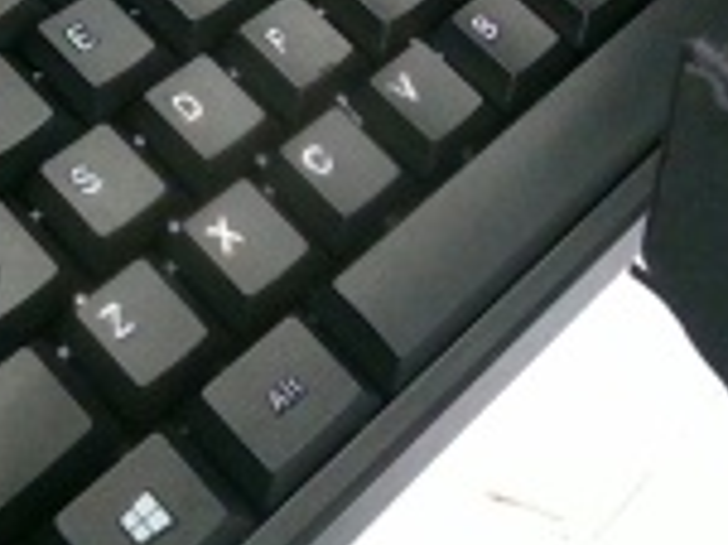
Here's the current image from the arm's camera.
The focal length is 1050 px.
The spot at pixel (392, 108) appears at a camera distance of 156 millimetres.
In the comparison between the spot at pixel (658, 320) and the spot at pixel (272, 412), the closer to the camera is the spot at pixel (272, 412).
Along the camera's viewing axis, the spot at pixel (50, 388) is 130 millimetres out.
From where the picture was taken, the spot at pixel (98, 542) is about 124 millimetres away.
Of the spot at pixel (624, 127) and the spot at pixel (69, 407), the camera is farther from the spot at pixel (624, 127).
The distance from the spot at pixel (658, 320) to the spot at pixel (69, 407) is 95 millimetres.
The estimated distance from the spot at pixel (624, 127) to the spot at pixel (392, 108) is 37 millimetres.
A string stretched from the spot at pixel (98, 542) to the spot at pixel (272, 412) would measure 27 millimetres.
